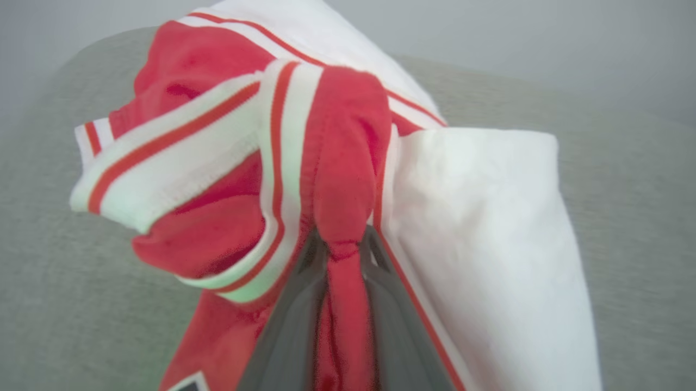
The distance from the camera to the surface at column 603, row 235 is 139 mm.
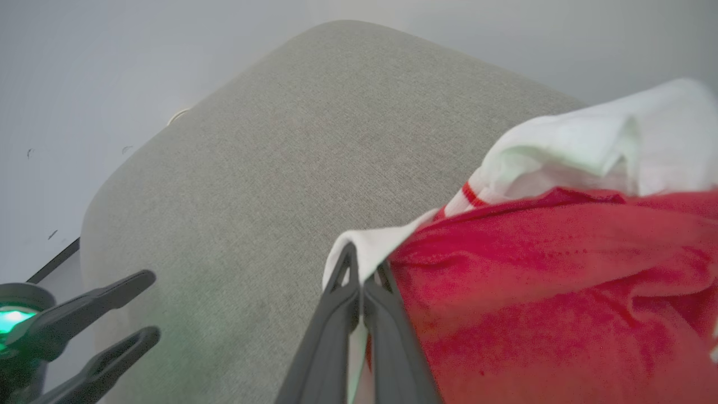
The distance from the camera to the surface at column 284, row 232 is 233 mm.
